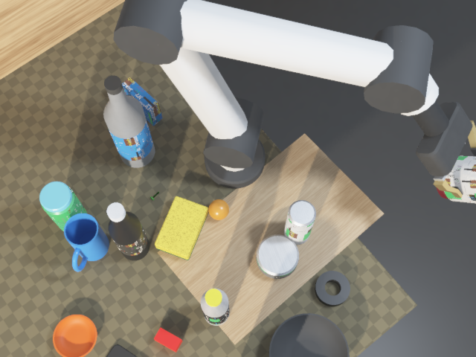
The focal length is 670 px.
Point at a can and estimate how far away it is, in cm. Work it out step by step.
Pixel: (300, 221)
Edge pixels: (287, 218), (312, 226)
Size in the image = √((312 − 287)² + (226 − 218)²) = 26 px
Actual size ≈ 4.9 cm
Distance from the camera = focal length × actual size ÷ size in the image = 670 × 4.9 ÷ 26 = 126.3 cm
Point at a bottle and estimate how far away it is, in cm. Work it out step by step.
Pixel: (127, 125)
Edge pixels: (107, 127), (144, 115)
Size in the image = √((144 − 107)² + (127 − 115)²) = 39 px
Actual size ≈ 7.3 cm
Distance from the camera = focal length × actual size ÷ size in the image = 670 × 7.3 ÷ 39 = 125.4 cm
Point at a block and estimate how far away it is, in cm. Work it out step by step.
Pixel: (168, 340)
Edge pixels: (157, 333), (179, 346)
Size in the image = √((179 − 157)² + (346 − 333)²) = 26 px
Actual size ≈ 4.9 cm
Distance from the camera = focal length × actual size ÷ size in the image = 670 × 4.9 ÷ 26 = 126.3 cm
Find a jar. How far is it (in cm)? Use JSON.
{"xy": [462, 180], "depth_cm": 122.4}
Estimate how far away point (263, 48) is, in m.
1.006
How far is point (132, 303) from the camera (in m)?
1.337
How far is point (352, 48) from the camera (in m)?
1.036
